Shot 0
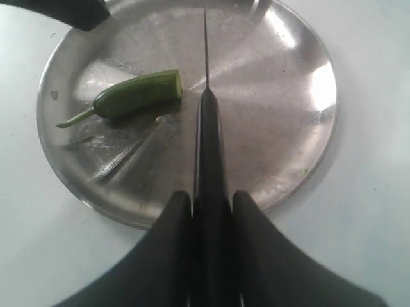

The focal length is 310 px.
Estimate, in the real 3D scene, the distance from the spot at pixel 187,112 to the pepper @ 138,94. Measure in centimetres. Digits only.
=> 4.8
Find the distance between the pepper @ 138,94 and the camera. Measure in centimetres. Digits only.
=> 27.6
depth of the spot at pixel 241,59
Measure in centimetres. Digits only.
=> 31.4
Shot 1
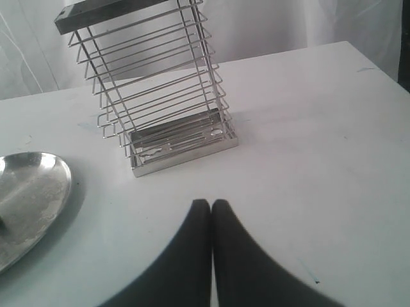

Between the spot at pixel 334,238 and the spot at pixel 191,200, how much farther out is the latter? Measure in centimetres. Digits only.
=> 7.6
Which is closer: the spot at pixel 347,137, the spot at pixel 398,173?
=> spot at pixel 398,173
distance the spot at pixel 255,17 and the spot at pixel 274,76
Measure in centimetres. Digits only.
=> 19.2
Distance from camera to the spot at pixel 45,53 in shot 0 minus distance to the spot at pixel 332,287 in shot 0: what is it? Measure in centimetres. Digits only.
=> 27.3
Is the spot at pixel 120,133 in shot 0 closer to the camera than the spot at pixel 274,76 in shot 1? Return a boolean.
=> True
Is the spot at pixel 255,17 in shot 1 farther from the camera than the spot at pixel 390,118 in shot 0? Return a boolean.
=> True
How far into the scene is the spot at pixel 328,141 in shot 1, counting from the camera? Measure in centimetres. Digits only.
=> 41.1
